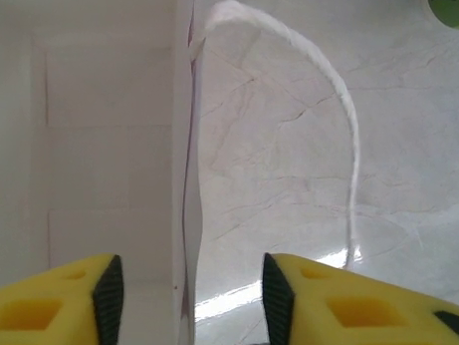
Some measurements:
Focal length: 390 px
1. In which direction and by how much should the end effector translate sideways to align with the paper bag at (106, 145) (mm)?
73 mm left
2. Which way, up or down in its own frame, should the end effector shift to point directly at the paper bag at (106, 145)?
down
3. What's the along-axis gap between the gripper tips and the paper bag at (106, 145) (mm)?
roughly 231 mm
